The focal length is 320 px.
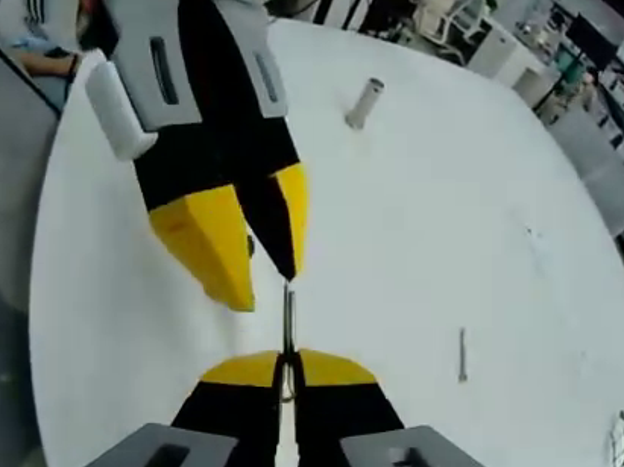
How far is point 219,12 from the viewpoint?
105 millimetres

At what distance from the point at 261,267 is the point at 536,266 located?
0.386 metres

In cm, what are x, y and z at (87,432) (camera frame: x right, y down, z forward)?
(-13.0, 12.6, 13.1)

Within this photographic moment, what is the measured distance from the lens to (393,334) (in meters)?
0.245

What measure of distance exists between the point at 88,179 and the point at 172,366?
6.42 inches

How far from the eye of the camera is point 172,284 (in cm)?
20.3

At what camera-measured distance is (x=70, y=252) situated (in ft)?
0.596

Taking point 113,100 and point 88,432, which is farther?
point 88,432

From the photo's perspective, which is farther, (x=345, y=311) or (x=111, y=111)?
(x=345, y=311)

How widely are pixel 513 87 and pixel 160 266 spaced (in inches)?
152.24

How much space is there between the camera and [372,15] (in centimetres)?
196.0

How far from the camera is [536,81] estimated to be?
104.84 inches

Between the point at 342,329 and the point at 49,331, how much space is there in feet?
0.682

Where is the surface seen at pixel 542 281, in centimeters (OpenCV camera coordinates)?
(32.7, 7.3, 36.6)

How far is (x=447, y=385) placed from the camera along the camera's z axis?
23.7 centimetres

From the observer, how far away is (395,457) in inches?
2.01

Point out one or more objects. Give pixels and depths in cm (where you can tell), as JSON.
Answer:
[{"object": "cotter pin", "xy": [289, 311]}, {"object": "bare metal pin", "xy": [365, 100], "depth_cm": 33.5}]

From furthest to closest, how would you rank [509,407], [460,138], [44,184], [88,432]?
[460,138] → [509,407] → [44,184] → [88,432]
